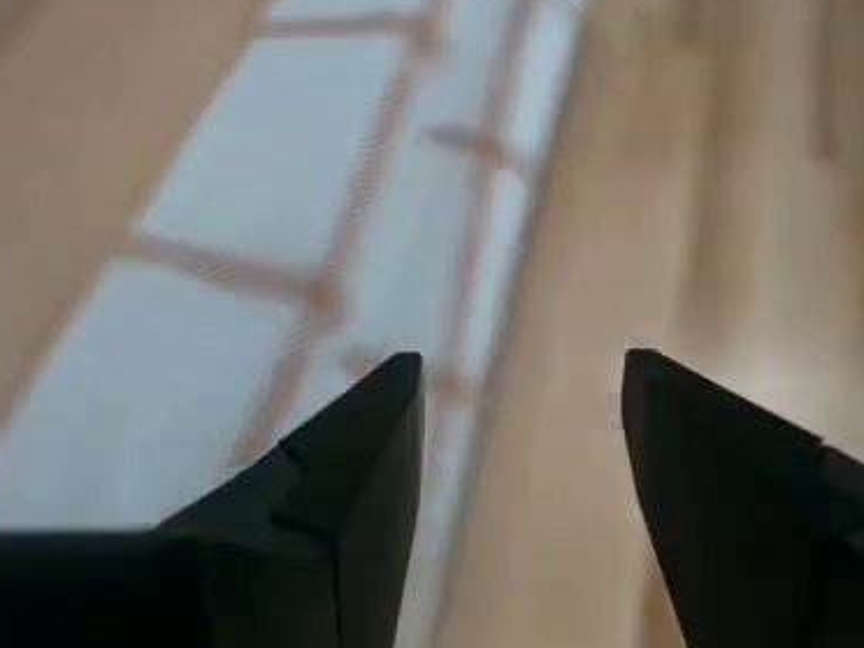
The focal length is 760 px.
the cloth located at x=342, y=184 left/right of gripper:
left
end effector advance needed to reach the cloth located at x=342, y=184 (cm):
9
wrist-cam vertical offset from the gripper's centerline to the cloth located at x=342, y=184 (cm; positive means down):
-1
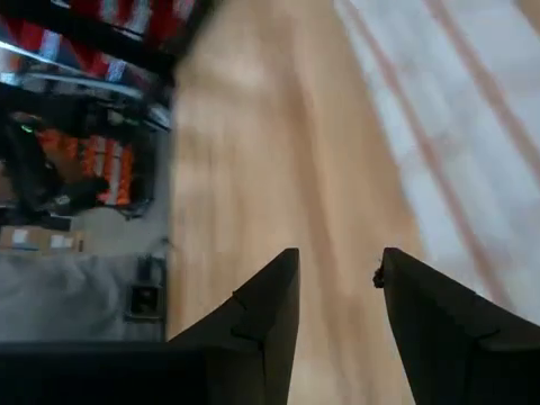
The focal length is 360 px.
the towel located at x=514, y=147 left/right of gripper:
right
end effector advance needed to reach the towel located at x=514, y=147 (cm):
9
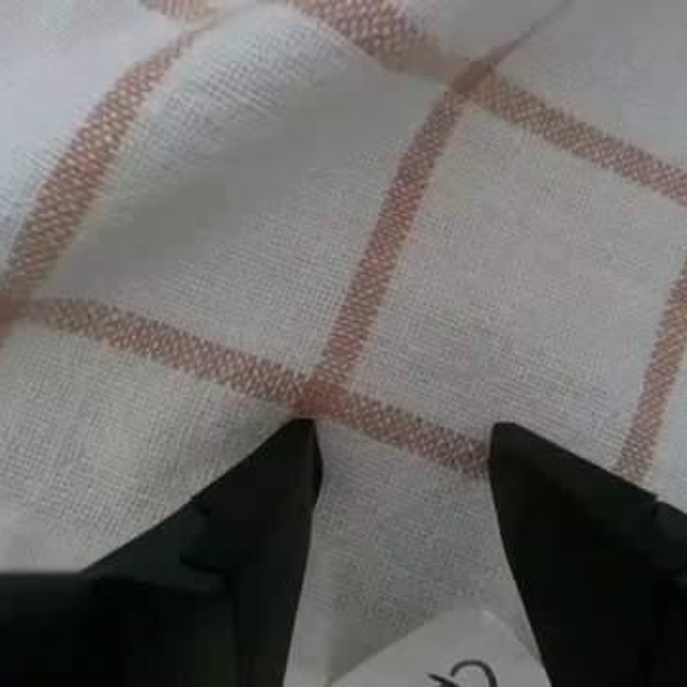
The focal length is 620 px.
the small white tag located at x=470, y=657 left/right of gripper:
right
